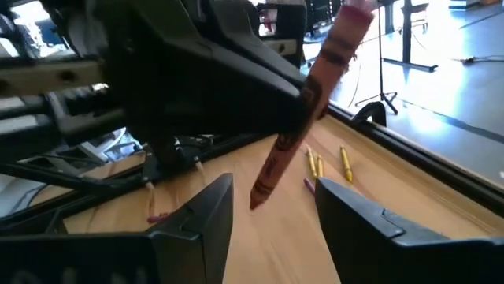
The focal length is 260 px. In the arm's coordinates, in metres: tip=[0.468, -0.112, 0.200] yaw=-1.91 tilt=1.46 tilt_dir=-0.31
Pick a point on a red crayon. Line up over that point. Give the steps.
Red crayon: at (323, 70)
Where the gripper would land: (281, 184)
Gap right in the picture ≈ 0.021 m
Gap up in the picture ≈ -0.015 m, ignoring height (the point only appears above the landing spot because of the viewpoint)
Picture right, in the arm's axes = (cos(yaw), sin(yaw)) = (cos(-1.91), sin(-1.91)) = (-0.333, -0.943)
Picture up, in the arm's axes = (-sin(yaw), cos(yaw)) = (0.943, -0.333)
Move = gap right × picture right + gap up × picture up = 0.021 × (-0.333, -0.943) + (-0.015) × (0.943, -0.333) = (-0.021, -0.015) m
Goal = tip + move = (0.468, -0.112) + (-0.021, -0.015) = (0.447, -0.127) m
Length of the move = √((-0.021)² + (-0.015)²) = 0.026 m
Already lined up (within 0.02 m)? 0.026 ≥ 0.02, so no
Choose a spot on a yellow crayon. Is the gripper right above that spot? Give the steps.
Yellow crayon: at (342, 149)
Where the gripper would land: (281, 184)
Gap right in the picture ≈ 0.097 m
Gap up in the picture ≈ 0.311 m
Picture right, in the arm's axes = (cos(yaw), sin(yaw)) = (cos(-1.91), sin(-1.91)) = (-0.333, -0.943)
Picture up, in the arm's axes = (-sin(yaw), cos(yaw)) = (0.943, -0.333)
Move = gap right × picture right + gap up × picture up = 0.097 × (-0.333, -0.943) + 0.311 × (0.943, -0.333) = (0.261, -0.195) m
Goal = tip + move = (0.468, -0.112) + (0.261, -0.195) = (0.729, -0.307) m
Length of the move = √(0.261² + (-0.195)²) = 0.326 m
Lined up (within 0.02 m)? 0.326 ≥ 0.02, so no
